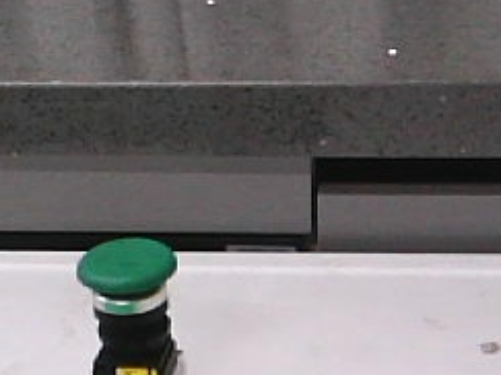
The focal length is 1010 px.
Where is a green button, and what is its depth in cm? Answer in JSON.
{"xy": [126, 266], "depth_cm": 38.3}
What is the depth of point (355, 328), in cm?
48.5
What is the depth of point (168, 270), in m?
0.385
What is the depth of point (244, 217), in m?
0.559
